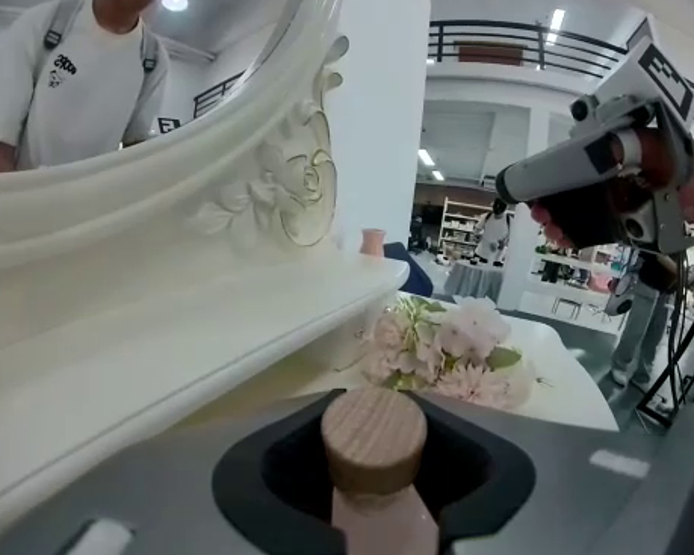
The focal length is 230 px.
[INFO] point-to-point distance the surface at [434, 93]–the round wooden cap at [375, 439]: 125.2 in
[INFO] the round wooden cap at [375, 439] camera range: 2.4 in
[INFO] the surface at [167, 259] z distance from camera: 6.3 in
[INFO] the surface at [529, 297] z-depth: 90.0 in
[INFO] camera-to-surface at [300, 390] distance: 8.0 in
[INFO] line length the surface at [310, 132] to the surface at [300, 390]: 11.6 in
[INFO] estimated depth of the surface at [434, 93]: 83.9 in
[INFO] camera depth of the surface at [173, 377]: 3.6 in
